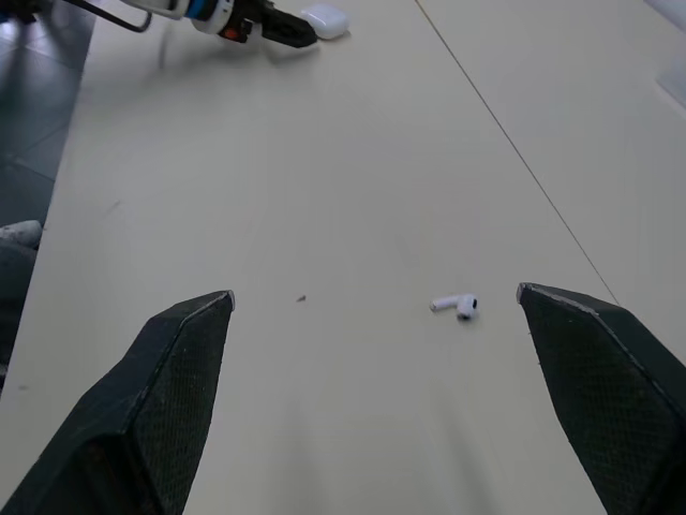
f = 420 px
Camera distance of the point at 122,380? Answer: ~0.063 m
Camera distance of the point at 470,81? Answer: ~0.445 m
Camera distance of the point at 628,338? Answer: ~0.069 m
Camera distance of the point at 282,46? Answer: ~0.450 m
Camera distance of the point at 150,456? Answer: ~0.060 m
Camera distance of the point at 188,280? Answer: ~0.273 m
